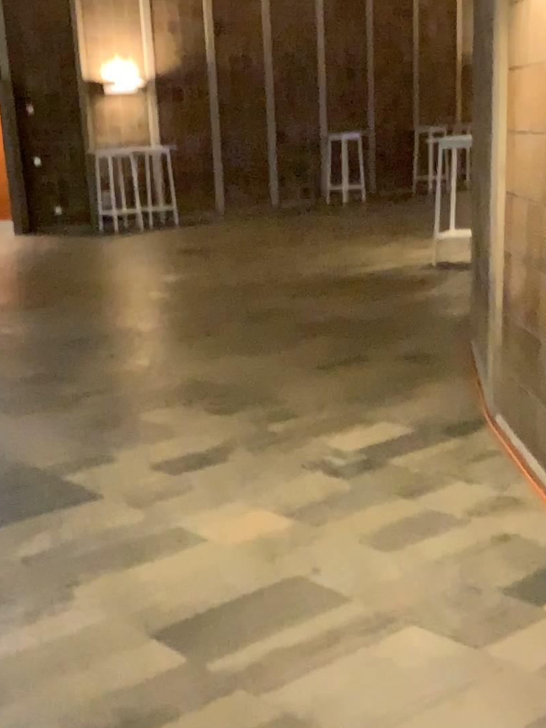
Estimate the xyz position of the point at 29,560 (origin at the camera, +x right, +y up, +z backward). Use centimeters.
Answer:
(-84, -68, -369)

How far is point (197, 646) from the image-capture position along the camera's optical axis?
119 inches

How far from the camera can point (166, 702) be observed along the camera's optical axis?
273cm

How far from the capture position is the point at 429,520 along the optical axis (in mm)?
3916

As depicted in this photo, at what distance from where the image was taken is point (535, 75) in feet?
13.6

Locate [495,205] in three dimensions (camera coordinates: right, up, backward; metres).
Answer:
(0.97, 0.68, -4.83)

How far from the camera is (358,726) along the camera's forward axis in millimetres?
2580

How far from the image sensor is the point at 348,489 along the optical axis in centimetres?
425

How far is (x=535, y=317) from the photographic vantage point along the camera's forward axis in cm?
424

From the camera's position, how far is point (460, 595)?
10.8 feet

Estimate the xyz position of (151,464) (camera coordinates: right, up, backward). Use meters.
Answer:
(-0.52, -0.43, -4.63)

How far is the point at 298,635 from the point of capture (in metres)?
3.06
